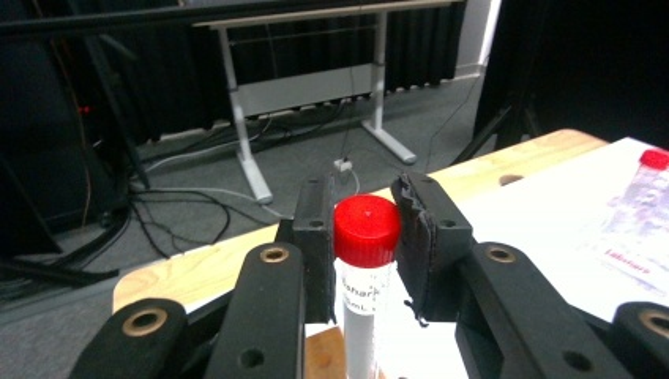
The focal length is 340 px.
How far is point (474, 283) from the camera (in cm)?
6.7
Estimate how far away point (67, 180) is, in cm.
112.9
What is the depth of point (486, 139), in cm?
157.1
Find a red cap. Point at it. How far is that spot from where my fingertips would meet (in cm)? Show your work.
Where the fingertips would meet: at (363, 212), depth ≈ 11.4 cm
Red cap: at (365, 213), depth ≈ 9.1 cm
Ahead = object depth - fingertip depth = 9.1 - 11.4 = -2.3 cm
Right of the fingertips ≈ -0.1 cm
Down from the fingertips ≈ -0.1 cm
Total distance = √(ahead² + right² + down²) = √((-2.3)² + (-0.1)² + (-0.1)²) = 2.3 cm
